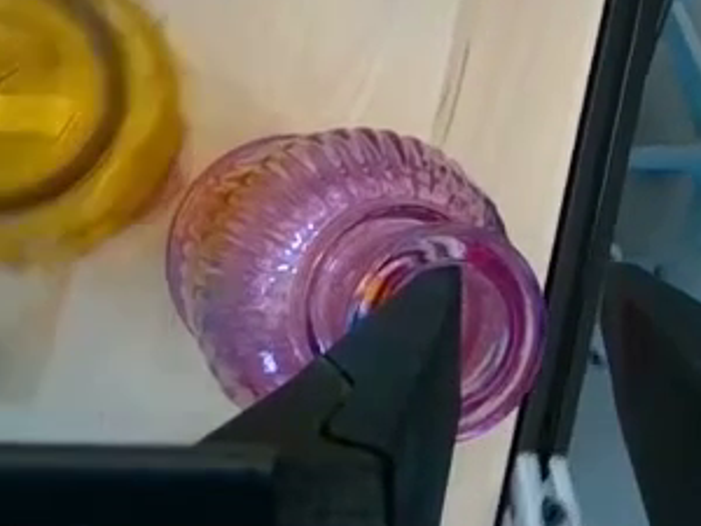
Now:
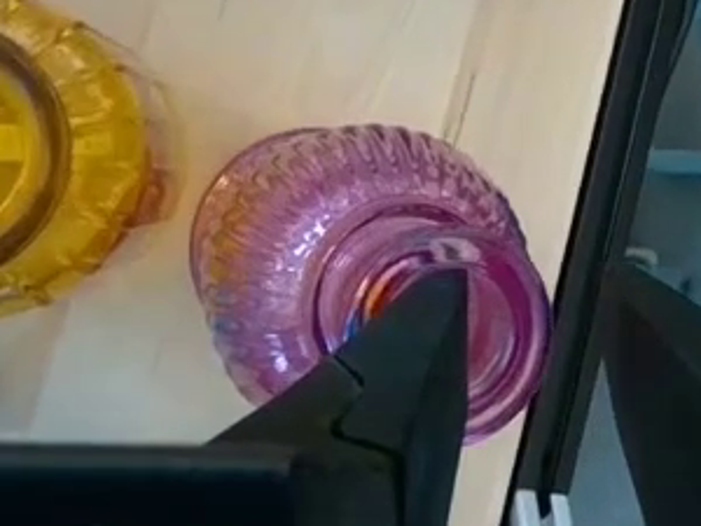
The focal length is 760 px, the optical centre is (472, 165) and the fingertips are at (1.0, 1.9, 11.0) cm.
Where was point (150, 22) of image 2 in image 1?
out of view
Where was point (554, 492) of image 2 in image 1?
[554, 452]
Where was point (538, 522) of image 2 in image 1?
[540, 485]
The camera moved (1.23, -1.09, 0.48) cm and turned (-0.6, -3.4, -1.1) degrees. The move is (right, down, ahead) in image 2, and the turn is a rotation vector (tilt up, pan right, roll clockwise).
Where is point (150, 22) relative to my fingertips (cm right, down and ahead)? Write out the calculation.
In image 1: out of view, so can't triangulate
Depth by eye ≈ 19.1 cm
Right of the camera = (x - centre x) · depth / focal length = (150 - 472) · 19.1 / 760 = -8.1 cm
Down from the camera = (y - centre y) · depth / focal length = (22 - 165) · 19.1 / 760 = -3.6 cm
Offset = (right, down, depth) - fingertips = (-8.1, -3.6, 19.1) - (1.0, 1.9, 11.0) = (-9.1, -5.5, 8.1) cm
Between the fingers? no
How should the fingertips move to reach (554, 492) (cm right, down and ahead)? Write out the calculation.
In image 1: (554, 452)
Lens distortion: small
With the camera's turn undone = (554, 452) rotated by (0.6, 3.4, 1.1) degrees = (594, 447)
Shift in y = 447 - 492 = -45 px
Pixels from centre = 447 - 165 = 282 px
Depth = (focal length · move down - pixels from centre · move ahead) / shift = (760 · (-1.09) - 282 · 0.48) / (-45) = (-828.4 - 135.36) / (-45) = -963.76 / (-45) = 21.4 cm
Right of the camera = (x - centre x) · depth / focal length = (554 - 472) · 21.4 / 760 = 2.3 cm
Down from the camera = (y - centre y) · depth / focal length = (492 - 165) · 21.4 / 760 = 9.2 cm
Offset = (right, down, depth) - fingertips = (2.3, 9.2, 21.4) - (1.0, 1.9, 11.0) = (1.3, 7.3, 10.4) cm
Between the fingers? no
